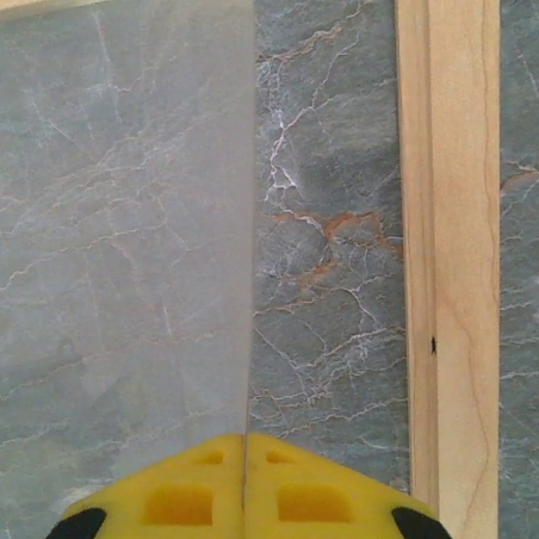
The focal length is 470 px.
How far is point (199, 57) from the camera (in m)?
0.132
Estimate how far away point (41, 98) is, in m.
0.145
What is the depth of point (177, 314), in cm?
14.8
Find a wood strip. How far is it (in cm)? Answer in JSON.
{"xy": [447, 37], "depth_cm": 11.2}
